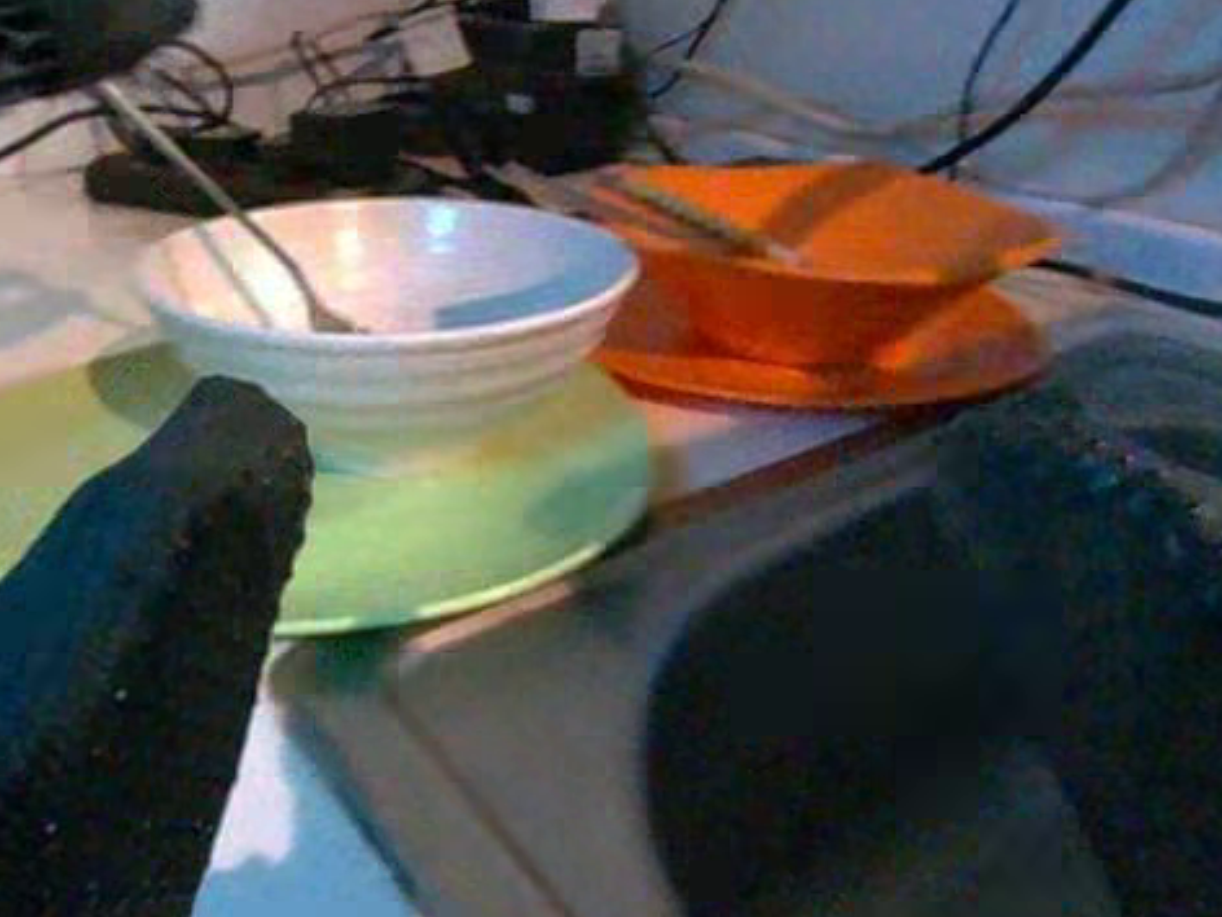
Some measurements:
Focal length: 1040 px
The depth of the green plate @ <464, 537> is 12.0 in.
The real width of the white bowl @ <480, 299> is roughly 5.1 in.
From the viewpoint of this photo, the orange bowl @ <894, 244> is 19.4 in away.
